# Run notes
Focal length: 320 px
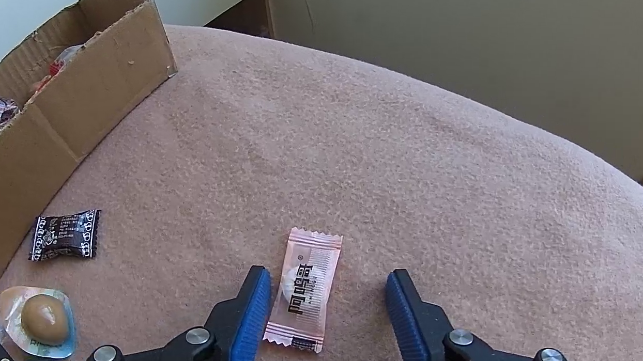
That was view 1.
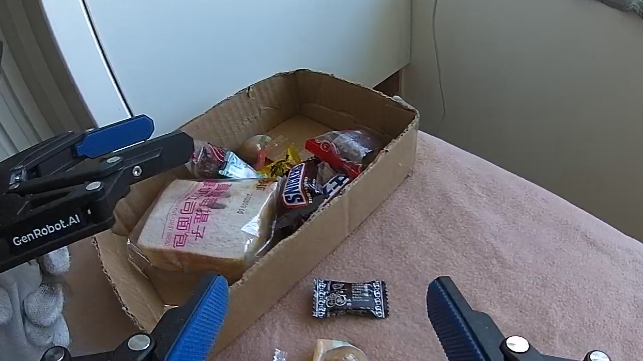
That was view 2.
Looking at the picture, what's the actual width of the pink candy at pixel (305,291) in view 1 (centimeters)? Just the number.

2.0

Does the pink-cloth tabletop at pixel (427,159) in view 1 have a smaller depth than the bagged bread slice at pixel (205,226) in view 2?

yes

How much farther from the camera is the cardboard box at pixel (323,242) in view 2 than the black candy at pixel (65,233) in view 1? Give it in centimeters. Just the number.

8.9

